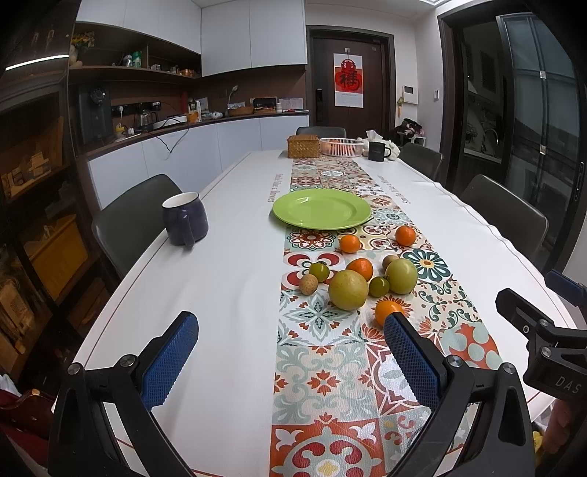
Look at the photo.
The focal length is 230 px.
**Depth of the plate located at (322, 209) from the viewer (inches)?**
20.1in

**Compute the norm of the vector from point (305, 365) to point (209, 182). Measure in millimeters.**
1856mm

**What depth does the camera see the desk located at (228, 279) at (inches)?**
12.9in

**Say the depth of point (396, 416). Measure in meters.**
0.152m

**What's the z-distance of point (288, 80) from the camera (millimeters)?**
1823mm

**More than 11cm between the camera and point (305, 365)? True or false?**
true

